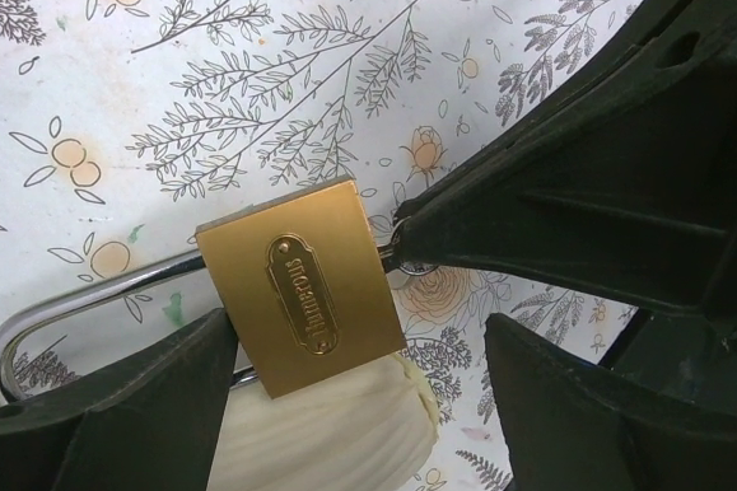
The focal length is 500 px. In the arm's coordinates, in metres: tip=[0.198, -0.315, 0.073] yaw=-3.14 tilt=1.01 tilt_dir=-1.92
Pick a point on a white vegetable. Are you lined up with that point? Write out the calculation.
White vegetable: pixel (312, 456)
Spot straight below the gripper: (360, 323)
Gap right in the picture ~ -0.010 m
Gap up in the picture ~ -0.042 m
Picture right, in the arm's axes = (cos(yaw), sin(yaw)) = (cos(-3.14), sin(-3.14)) = (-1.000, -0.002)
Picture up, in the arm's axes = (-sin(yaw), cos(yaw)) = (0.002, -1.000)
Move = gap right * picture right + gap up * picture up = -0.010 * (-1.000, -0.002) + (-0.042) * (0.002, -1.000) = (0.010, 0.042) m
New position = tip + move = (0.198, -0.315) + (0.010, 0.042) = (0.208, -0.273) m
Distance to move = sqrt(0.010**2 + 0.042**2) = 0.043 m
Lined up (within 0.02 m)? 0.043 >= 0.02, so no
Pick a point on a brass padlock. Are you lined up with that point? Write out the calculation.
Brass padlock: pixel (292, 261)
Spot straight below the gripper: (360, 323)
Gap right in the picture ~ -0.023 m
Gap up in the picture ~ 0.018 m
Picture right, in the arm's axes = (cos(yaw), sin(yaw)) = (cos(-3.14), sin(-3.14)) = (-1.000, -0.002)
Picture up, in the arm's axes = (-sin(yaw), cos(yaw)) = (0.002, -1.000)
Move = gap right * picture right + gap up * picture up = -0.023 * (-1.000, -0.002) + 0.018 * (0.002, -1.000) = (0.023, -0.018) m
New position = tip + move = (0.198, -0.315) + (0.023, -0.018) = (0.221, -0.333) m
Distance to move = sqrt(0.023**2 + (-0.018)**2) = 0.029 m
Lined up (within 0.02 m)? 0.029 >= 0.02, so no
